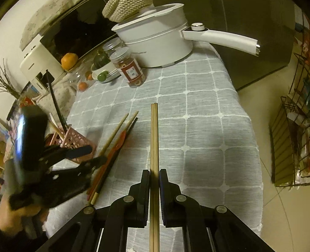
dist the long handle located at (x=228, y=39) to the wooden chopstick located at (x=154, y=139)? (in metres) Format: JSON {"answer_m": 0.29}
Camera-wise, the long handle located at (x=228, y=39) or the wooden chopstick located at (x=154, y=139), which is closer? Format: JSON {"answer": "wooden chopstick"}
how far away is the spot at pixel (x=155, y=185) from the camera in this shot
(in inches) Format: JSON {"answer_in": 4}
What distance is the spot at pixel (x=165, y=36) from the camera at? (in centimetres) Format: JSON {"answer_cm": 29}
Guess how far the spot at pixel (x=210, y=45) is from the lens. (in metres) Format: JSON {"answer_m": 0.39}
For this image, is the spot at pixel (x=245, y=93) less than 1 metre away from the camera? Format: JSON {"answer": true}
